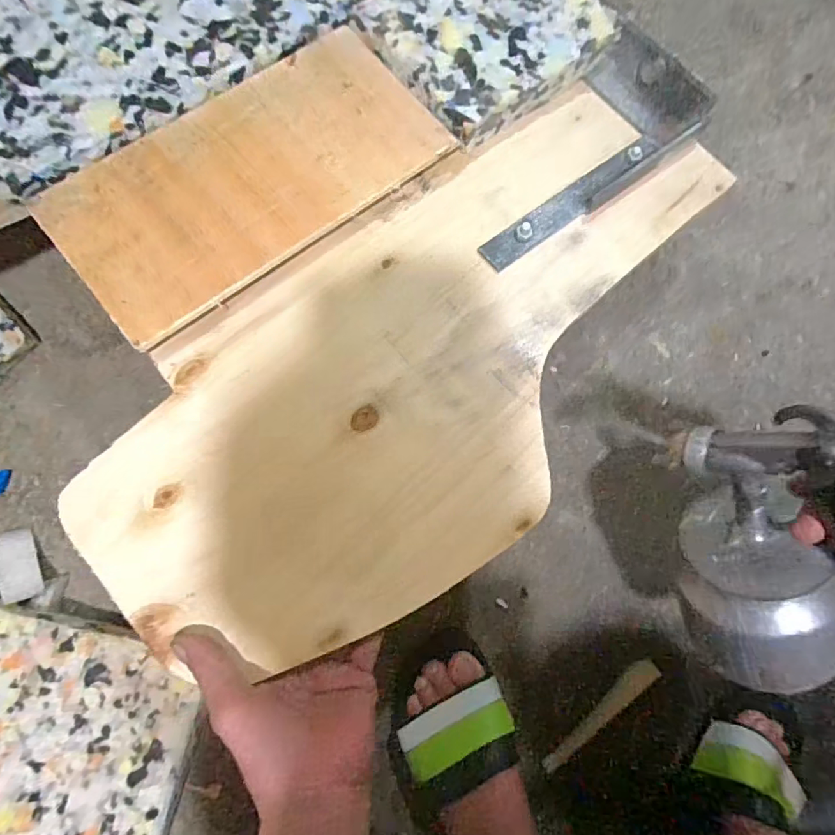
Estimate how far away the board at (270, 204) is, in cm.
39.2
